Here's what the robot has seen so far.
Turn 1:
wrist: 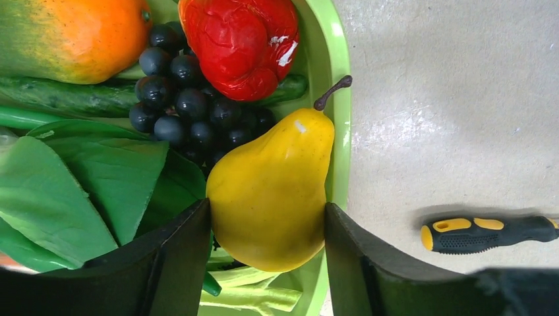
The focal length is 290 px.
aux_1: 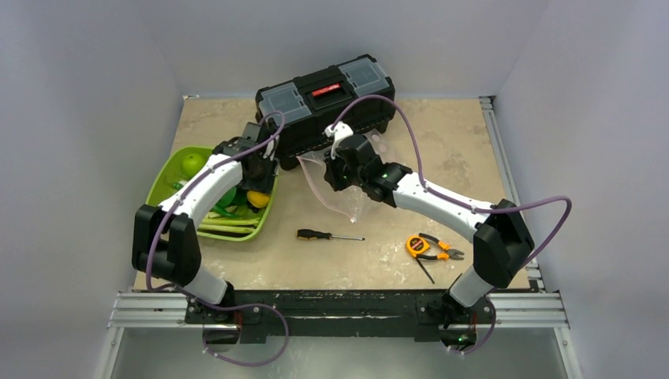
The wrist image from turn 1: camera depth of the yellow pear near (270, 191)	127 mm.
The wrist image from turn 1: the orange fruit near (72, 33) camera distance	153 mm.
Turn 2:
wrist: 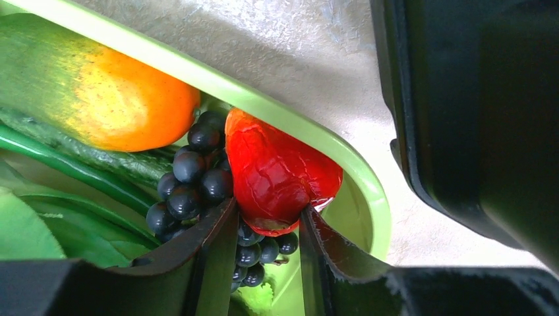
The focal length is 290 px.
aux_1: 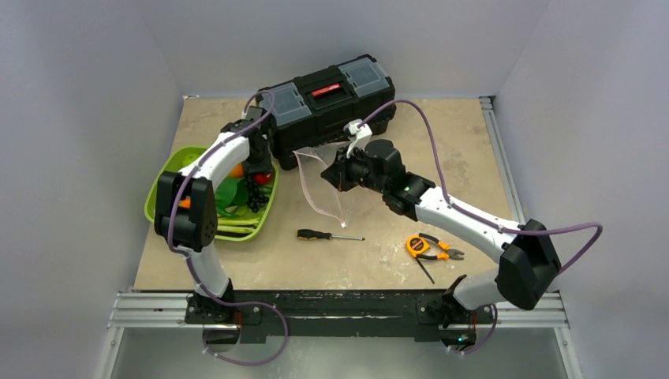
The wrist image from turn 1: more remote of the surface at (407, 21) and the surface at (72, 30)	The surface at (407, 21).
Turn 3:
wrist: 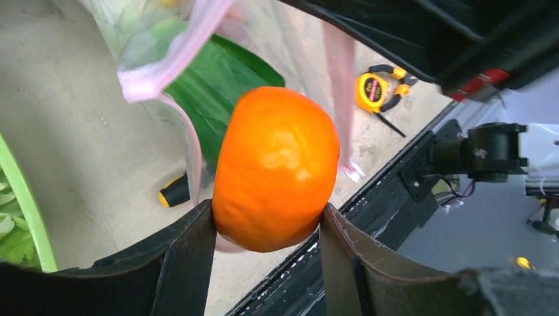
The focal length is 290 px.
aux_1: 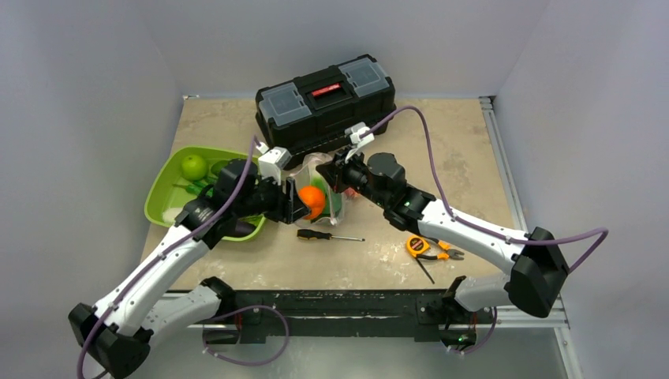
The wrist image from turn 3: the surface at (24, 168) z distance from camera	263 mm.
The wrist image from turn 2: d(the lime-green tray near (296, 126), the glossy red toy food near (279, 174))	26 mm.
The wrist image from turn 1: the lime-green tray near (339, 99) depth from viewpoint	132 mm.
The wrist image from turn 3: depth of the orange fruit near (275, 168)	116 mm.
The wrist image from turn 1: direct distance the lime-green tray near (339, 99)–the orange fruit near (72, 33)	148 mm.
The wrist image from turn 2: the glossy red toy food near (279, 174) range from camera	126 mm.
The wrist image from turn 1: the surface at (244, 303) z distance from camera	221 mm.
